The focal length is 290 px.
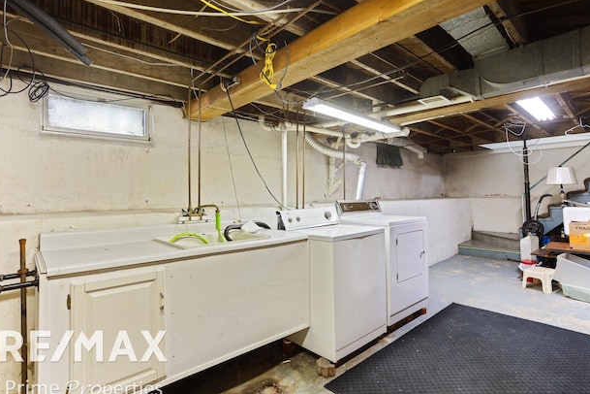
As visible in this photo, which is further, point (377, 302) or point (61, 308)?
point (377, 302)

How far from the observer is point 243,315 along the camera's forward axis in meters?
1.81

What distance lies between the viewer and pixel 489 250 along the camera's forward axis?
5.29 m

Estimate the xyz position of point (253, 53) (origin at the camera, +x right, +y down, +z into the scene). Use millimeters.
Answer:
(-272, -938, 1902)

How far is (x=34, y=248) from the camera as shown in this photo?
5.87 feet

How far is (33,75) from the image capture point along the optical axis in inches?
80.0

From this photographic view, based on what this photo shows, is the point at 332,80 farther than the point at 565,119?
No

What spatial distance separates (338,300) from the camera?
204 centimetres

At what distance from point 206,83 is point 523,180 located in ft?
21.5

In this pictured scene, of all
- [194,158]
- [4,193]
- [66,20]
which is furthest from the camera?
[194,158]

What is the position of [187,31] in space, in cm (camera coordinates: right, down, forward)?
(-62, -95, 167)

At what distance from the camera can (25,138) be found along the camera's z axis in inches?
81.3

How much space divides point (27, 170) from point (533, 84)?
3676 millimetres

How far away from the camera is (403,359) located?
2.16 m

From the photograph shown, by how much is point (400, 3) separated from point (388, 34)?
19cm

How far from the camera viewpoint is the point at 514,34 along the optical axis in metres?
1.87

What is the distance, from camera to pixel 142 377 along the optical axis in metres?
1.45

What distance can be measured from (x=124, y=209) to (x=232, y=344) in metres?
1.48

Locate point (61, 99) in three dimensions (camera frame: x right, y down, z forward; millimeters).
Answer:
(-1775, -741, 2221)

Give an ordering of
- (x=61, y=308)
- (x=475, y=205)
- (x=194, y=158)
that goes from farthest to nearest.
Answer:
1. (x=475, y=205)
2. (x=194, y=158)
3. (x=61, y=308)

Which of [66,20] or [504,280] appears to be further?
[504,280]

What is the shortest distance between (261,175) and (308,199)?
83cm

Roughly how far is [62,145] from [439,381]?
10.4 ft
